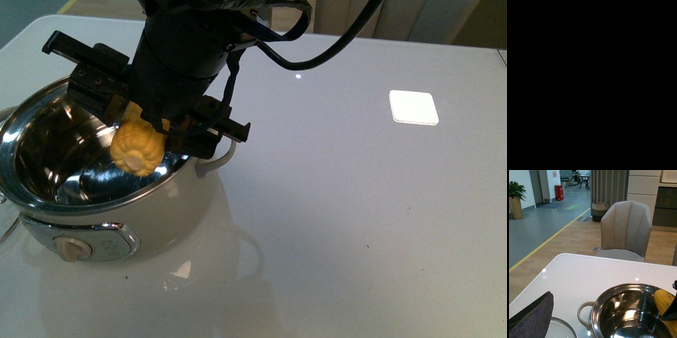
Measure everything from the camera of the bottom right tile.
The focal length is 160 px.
**Question:** How far is the pot at (597, 315) in front of your fingers, counting only the direction they point?
**Answer:** about 18.0 cm

**Question:** How far forward is the corn at (674, 322), measured from the fingertips along where the gripper points?
**Answer:** about 12.0 cm

**Question:** I need to point straight at the corn at (674, 322). How much left/right, how much up/down?
**Answer:** right by 11.9 cm, down by 16.5 cm

